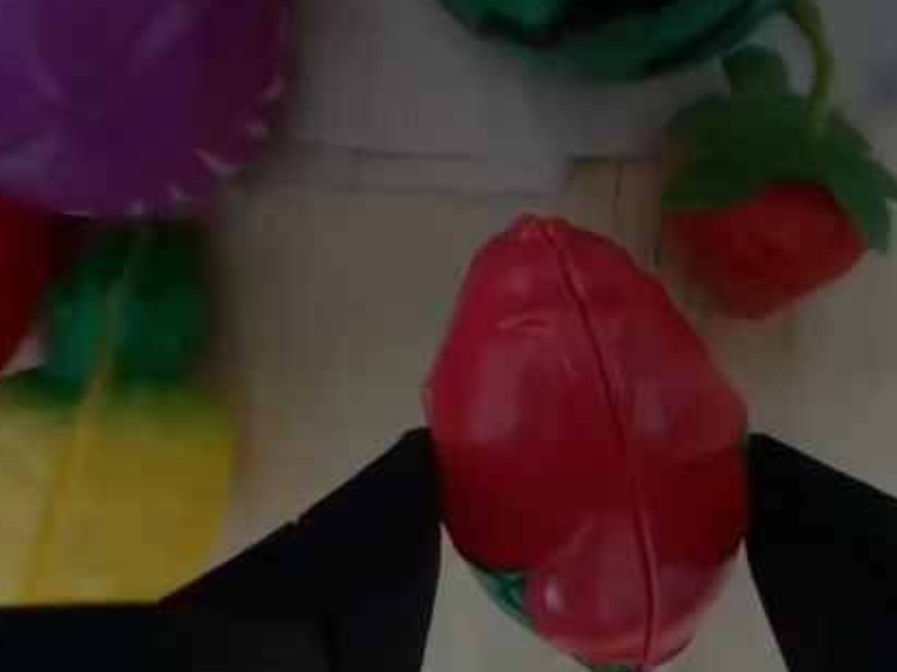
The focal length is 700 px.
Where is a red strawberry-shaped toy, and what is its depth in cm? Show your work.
Location: (586, 475)
Edge pixels: (461, 287), (703, 609)
Size in pixels = sqrt((703 - 461)**2 + (609 - 287)**2) = 403 px
Physical size ~ 5.4 cm
Distance from the camera = focal length * physical size / size in pixels = 700 * 5.4 / 403 = 9.4 cm
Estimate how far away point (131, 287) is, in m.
0.118
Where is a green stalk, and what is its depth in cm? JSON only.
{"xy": [154, 319], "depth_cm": 12.1}
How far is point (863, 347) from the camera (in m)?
0.137
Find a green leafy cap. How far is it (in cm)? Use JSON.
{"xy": [765, 141], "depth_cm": 10.1}
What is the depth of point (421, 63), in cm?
11.5
